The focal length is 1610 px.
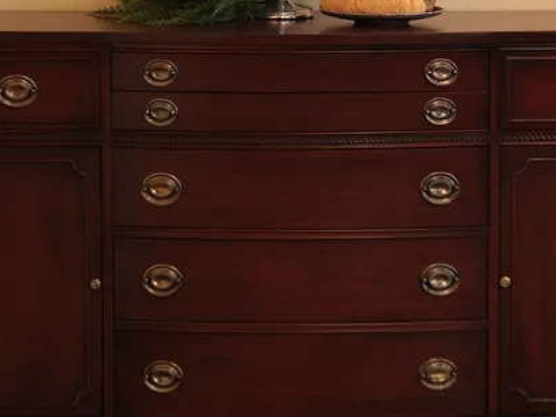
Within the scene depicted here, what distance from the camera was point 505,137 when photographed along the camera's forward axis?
3068 millimetres

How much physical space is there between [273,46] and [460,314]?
0.64m

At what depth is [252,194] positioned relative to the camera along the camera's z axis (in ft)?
10.1

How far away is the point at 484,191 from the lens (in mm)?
3094

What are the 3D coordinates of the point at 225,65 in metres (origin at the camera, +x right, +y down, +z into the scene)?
(-0.10, -0.27, 3.01)

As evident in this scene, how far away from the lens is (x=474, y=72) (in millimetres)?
3039

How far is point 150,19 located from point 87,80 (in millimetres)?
186

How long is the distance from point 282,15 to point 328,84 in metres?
0.25

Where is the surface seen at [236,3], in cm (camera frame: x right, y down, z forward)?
(-8, -40, 315)

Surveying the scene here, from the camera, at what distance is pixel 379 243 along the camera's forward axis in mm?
3098

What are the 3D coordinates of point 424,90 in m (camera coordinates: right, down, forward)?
(0.28, -0.22, 3.03)

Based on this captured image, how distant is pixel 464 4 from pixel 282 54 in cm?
55

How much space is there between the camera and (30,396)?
10.4 feet

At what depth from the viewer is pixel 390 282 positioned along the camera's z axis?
312 centimetres

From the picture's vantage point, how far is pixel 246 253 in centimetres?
310

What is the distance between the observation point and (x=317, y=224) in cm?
308

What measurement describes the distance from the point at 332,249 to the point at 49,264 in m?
0.55

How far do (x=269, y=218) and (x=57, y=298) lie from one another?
44 cm
